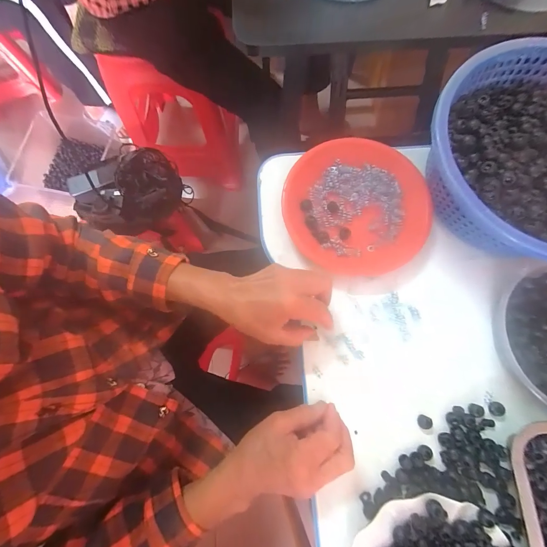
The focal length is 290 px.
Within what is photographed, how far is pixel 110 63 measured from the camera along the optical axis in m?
0.679

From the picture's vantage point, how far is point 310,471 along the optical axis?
0.936ft

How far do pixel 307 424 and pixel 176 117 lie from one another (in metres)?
1.256

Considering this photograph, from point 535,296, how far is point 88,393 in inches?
20.05

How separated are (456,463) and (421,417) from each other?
56 mm

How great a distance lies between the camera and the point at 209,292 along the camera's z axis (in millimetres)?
326

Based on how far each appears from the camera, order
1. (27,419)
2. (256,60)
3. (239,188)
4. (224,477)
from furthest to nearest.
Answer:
(239,188) > (256,60) > (224,477) > (27,419)

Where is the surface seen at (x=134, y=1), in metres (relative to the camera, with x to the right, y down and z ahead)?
(-0.252, -0.493, 0.527)

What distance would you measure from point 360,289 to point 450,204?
0.490ft

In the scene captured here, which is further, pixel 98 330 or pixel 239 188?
pixel 239 188

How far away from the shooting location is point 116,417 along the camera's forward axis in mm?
320

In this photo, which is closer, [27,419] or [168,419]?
[27,419]

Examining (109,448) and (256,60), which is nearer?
(109,448)

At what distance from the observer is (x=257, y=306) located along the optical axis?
1.020 feet

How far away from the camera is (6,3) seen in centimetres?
75.2

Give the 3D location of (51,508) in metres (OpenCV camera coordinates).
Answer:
(-0.206, 0.218, 0.269)

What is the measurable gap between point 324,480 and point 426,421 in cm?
14.3

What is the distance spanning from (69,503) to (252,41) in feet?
1.763

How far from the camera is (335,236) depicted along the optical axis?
1.298 feet

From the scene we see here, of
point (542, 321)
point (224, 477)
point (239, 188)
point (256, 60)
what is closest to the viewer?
point (224, 477)

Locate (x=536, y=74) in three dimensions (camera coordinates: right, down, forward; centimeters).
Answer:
(34.5, -26.1, 38.1)

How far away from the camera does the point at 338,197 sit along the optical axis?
1.337ft

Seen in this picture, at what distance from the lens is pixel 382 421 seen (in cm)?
34.7
